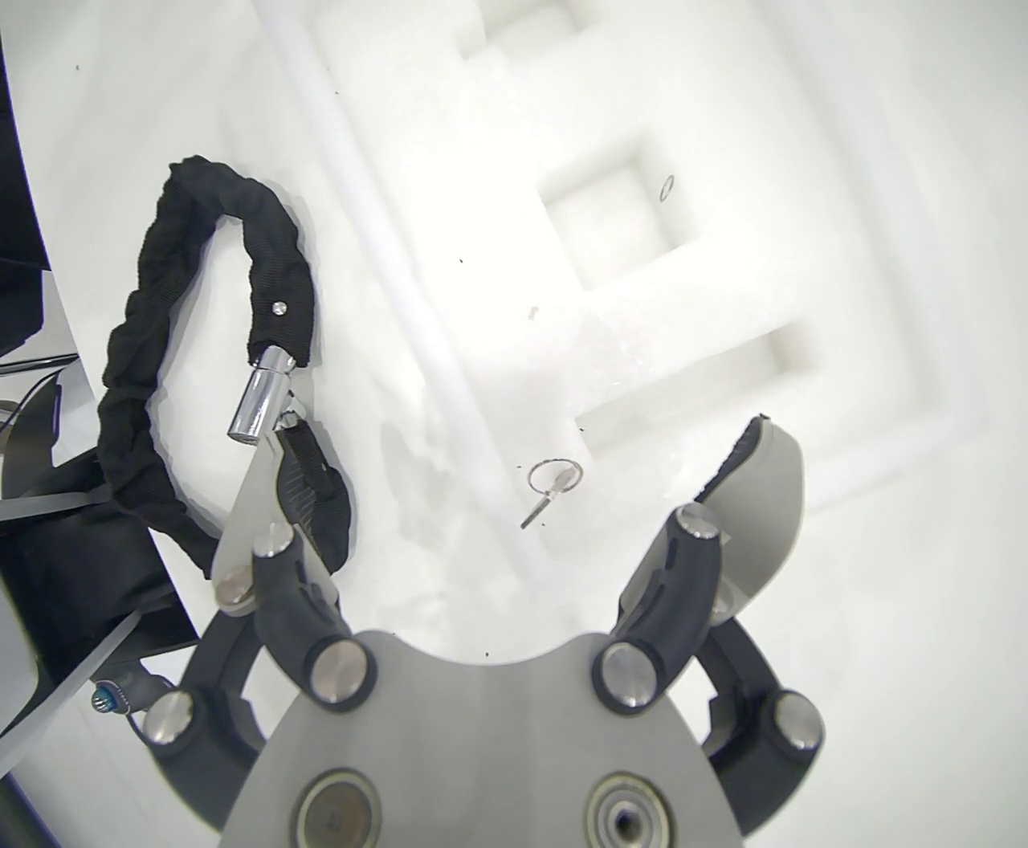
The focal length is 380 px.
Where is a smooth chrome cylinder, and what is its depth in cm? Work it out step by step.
Location: (257, 396)
Opposite edges: (247, 444), (285, 351)
Apparent size = √((285 - 247)² + (444 - 351)²) = 100 px
Real size ≈ 4.9 cm
Distance = focal length × real size / apparent size = 380 × 4.9 / 100 = 18.6 cm
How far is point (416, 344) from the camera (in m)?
0.161
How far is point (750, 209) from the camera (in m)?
0.153
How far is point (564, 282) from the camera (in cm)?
16.0
